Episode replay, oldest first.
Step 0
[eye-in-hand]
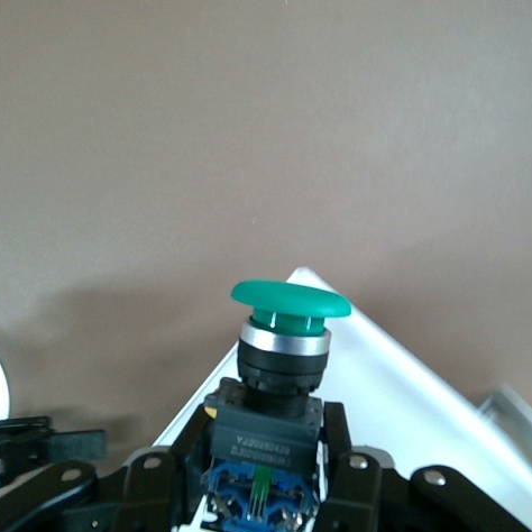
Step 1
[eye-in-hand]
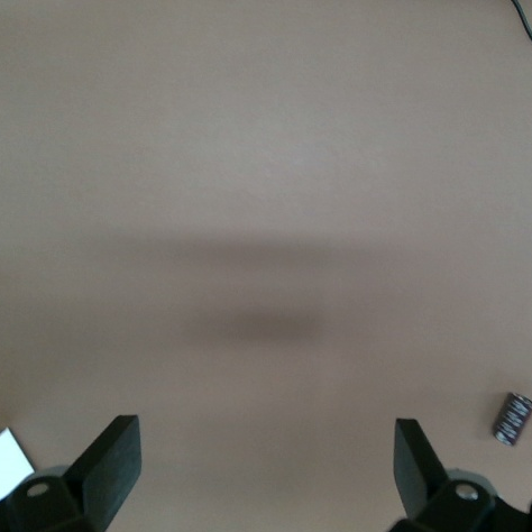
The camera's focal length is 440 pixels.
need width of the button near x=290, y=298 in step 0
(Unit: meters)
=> Best guess: 0.016 m.
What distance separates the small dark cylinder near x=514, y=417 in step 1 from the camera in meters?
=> The small dark cylinder near x=514, y=417 in step 1 sits about 0.549 m away.
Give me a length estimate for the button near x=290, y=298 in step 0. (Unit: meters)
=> close to 0.034 m
